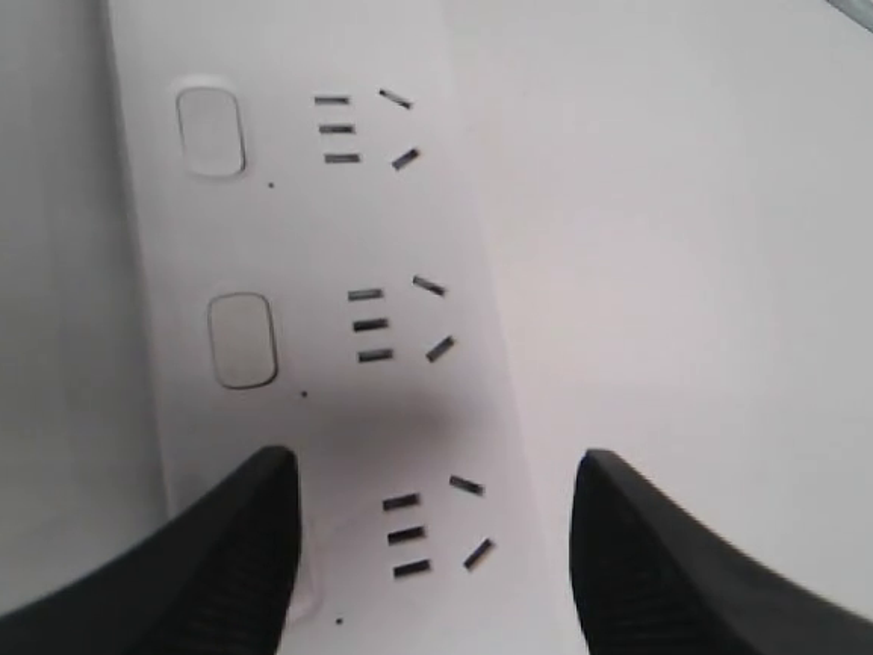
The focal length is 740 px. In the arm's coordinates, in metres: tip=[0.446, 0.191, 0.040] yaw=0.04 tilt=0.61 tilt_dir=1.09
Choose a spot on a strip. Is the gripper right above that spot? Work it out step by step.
Strip: pixel (487, 545)
Spot straight below the gripper: (385, 524)
Gap right in the picture ≈ 0.023 m
Gap up in the picture ≈ -0.004 m
Picture right, in the arm's axes = (cos(yaw), sin(yaw)) = (cos(0.04), sin(0.04)) = (0.999, 0.040)
Picture up, in the arm's axes = (-sin(yaw), cos(yaw)) = (-0.040, 0.999)
Move = gap right × picture right + gap up × picture up = 0.023 × (0.999, 0.040) + (-0.004) × (-0.040, 0.999) = (0.023, -0.003) m
Goal = tip + move = (0.446, 0.191) + (0.023, -0.003) = (0.469, 0.188) m
Length of the move = √(0.023² + (-0.003)²) = 0.023 m
Lined up (within 0.02 m)? 0.023 ≥ 0.02, so no
